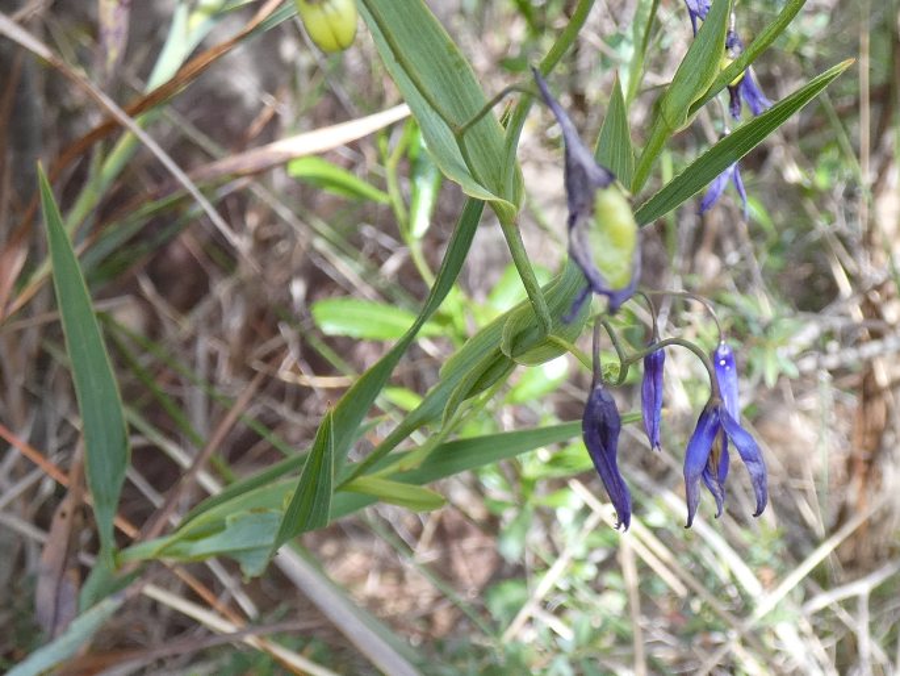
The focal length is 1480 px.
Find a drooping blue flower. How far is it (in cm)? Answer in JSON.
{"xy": [597, 218], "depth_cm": 11.9}
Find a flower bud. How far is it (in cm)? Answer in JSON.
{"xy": [606, 449], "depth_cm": 14.8}
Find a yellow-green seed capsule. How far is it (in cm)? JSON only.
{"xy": [612, 237], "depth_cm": 11.8}
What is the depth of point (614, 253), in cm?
11.7
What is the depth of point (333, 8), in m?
0.132
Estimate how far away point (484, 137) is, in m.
0.146
